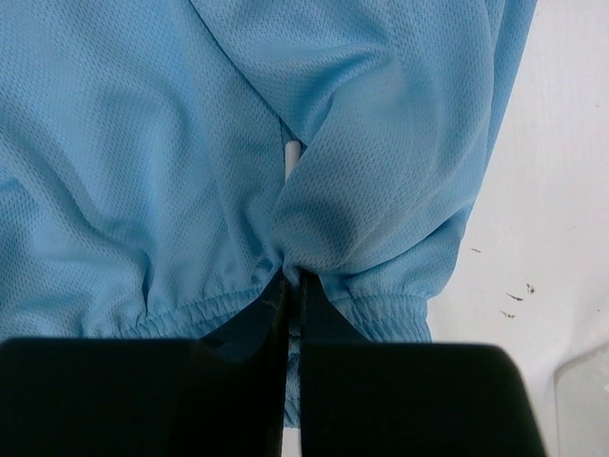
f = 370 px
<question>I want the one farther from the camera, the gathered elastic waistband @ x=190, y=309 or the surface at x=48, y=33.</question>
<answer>The gathered elastic waistband @ x=190, y=309.</answer>
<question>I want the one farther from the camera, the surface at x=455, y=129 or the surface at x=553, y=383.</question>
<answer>The surface at x=553, y=383.</answer>
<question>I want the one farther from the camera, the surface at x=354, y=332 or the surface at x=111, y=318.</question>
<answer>The surface at x=111, y=318.</answer>
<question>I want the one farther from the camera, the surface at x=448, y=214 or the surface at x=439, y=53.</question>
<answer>The surface at x=448, y=214.</answer>
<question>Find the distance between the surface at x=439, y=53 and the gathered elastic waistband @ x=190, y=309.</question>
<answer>~161 millimeters.</answer>
